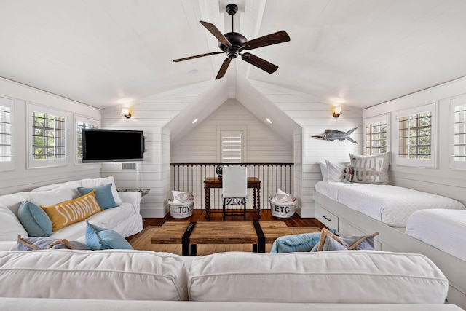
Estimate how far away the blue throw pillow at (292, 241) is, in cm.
126.4
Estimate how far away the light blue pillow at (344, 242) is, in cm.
116.0
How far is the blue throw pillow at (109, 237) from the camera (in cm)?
126.0
